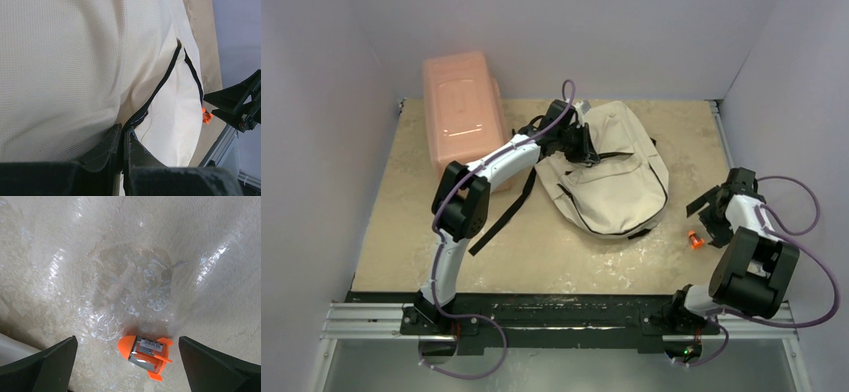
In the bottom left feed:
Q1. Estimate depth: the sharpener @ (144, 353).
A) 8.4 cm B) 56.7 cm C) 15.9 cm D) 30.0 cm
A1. C) 15.9 cm

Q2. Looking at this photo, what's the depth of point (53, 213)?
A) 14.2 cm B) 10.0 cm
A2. A) 14.2 cm

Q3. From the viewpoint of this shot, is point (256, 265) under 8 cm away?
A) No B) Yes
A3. A) No

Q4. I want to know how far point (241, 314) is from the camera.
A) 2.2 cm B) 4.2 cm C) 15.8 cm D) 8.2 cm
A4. C) 15.8 cm

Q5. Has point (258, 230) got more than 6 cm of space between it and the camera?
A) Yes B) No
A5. A) Yes

